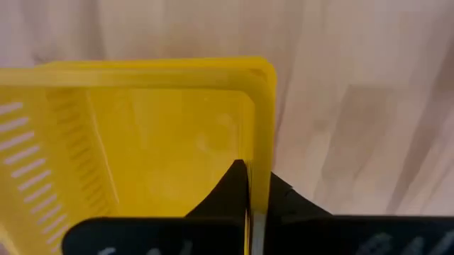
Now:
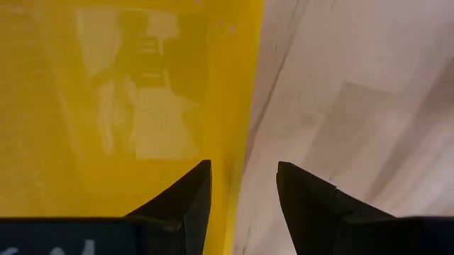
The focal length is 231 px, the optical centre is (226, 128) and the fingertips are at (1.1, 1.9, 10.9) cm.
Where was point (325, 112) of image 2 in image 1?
[336, 115]
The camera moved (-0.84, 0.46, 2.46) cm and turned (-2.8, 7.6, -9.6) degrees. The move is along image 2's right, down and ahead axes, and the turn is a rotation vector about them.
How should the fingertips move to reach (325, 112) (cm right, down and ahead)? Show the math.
Match in image 1: (336, 115)
Lens distortion: small
With the camera's turn undone = (336, 115) rotated by (2.8, -7.6, 9.6) degrees = (302, 120)
Parallax in x = 302 - 325 = -23 px
Pixels from centre = 302 - 226 = 76 px
Depth = (focal length * move right - pixels from centre * move ahead) / parallax = (231 * (-0.84) - 76 * 2.46) / (-23) = (-194.04 - 186.96) / (-23) = -381 / (-23) = 16.6 cm
Right of the camera = (x - centre x) * depth / focal length = (325 - 226) * 16.6 / 231 = 7.1 cm
Down from the camera = (y - centre y) * depth / focal length = (112 - 128) * 16.6 / 231 = -1.1 cm
From the fingertips = (right, down, depth) - fingertips = (7.1, -1.1, 16.6) - (1.1, 1.9, 10.9) = (6.0, -3.0, 5.7) cm
Between the fingers? no
